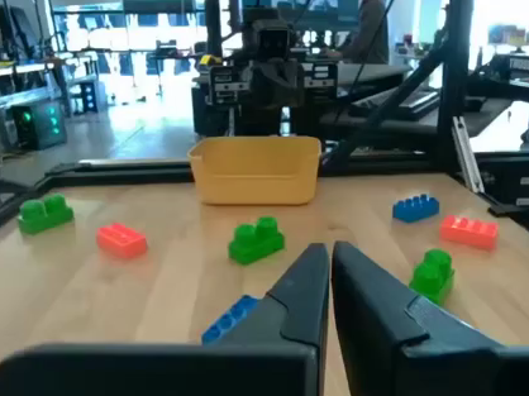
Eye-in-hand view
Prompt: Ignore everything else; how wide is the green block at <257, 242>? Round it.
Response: 6 cm

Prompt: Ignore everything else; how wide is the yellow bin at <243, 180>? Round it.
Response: 18 cm

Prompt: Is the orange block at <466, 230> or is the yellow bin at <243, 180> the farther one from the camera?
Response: the yellow bin

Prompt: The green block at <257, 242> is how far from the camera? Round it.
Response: 49 cm

